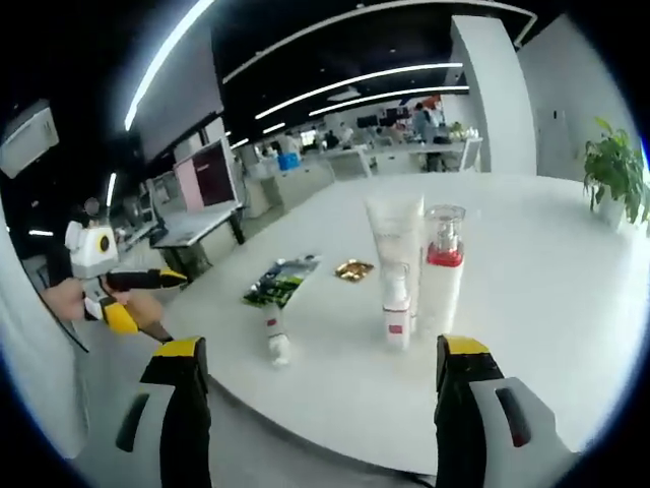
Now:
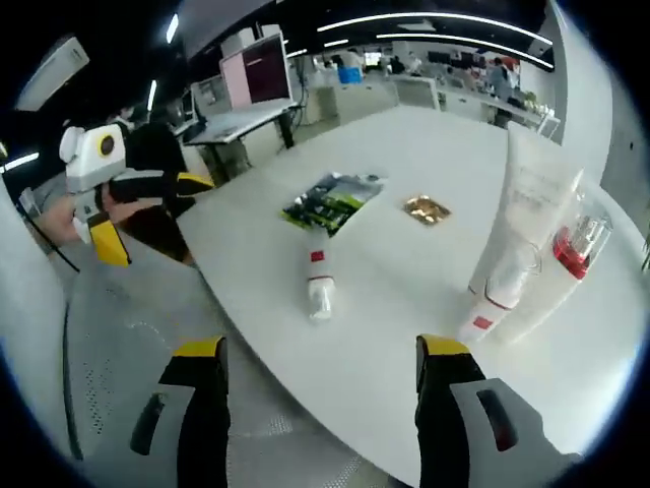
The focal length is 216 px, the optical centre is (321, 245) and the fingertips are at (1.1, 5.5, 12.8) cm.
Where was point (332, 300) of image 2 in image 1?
[288, 350]
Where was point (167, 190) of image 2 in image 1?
[152, 283]
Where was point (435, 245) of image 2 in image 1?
[362, 293]
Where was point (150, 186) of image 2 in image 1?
[139, 280]
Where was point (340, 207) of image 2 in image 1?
[286, 286]
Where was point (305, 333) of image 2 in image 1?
[270, 377]
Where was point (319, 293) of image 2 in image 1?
[277, 346]
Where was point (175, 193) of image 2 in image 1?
[159, 285]
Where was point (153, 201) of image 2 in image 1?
[141, 293]
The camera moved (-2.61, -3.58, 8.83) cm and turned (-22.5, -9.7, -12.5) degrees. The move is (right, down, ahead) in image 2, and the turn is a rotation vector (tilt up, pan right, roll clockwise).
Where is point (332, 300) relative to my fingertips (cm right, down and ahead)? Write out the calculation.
In image 1: (288, 350)
Lens distortion: too large to triangulate
Estimated depth ≈ 23.2 cm
Right of the camera ≈ 1.2 cm
Down from the camera ≈ 6.1 cm
From the fingertips = (right, down, depth) - fingertips = (1.2, 6.1, 23.2) - (1.1, 5.5, 12.8) = (0.1, 0.6, 10.4) cm
Is that point where the fingertips would close? no
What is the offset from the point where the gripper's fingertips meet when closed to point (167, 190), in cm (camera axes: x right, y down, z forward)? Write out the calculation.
In image 1: (152, 283)
Lens distortion: too large to triangulate
Estimated depth ≈ 20.5 cm
Right of the camera ≈ -18.6 cm
Down from the camera ≈ -6.6 cm
From the fingertips = (right, down, depth) - fingertips = (-18.6, -6.6, 20.5) - (1.1, 5.5, 12.8) = (-19.7, -12.1, 7.7) cm
Is that point where the fingertips would close? no
